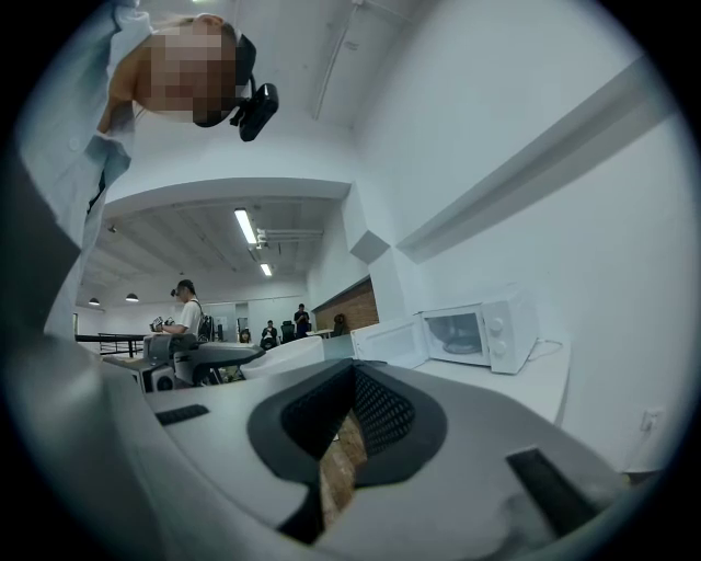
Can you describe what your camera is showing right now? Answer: A wide fisheye view of a bright room shows a gripper in the foreground, a microwave with its door open on a table, a person leaning in close, and several people in the background.
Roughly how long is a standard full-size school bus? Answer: About 12 metres
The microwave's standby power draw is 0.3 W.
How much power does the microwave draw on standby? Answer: The microwave draws 0.3 W on standby.
I wonder if the microwave at pixel (481, 330) is further away from the camera than point (362, 182). Answer: no
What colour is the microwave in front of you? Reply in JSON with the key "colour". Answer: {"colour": "white"}
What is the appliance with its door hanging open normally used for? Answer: Heating up food
